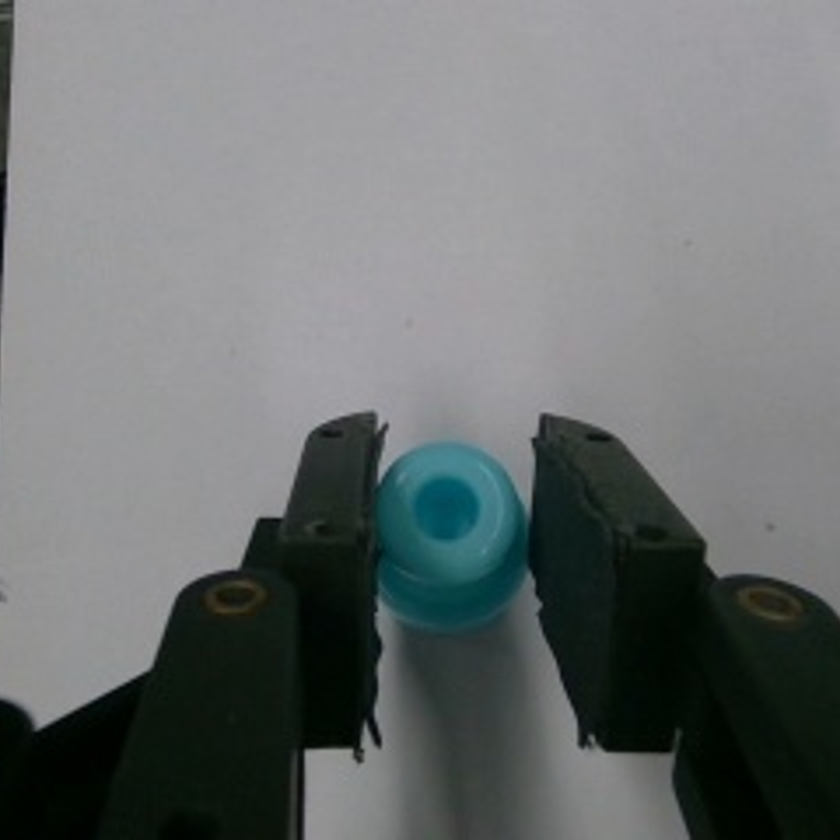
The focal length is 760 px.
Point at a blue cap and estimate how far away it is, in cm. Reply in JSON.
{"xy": [449, 516], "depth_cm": 9.1}
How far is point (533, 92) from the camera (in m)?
0.154
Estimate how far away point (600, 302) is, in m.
0.138
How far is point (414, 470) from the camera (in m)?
0.089
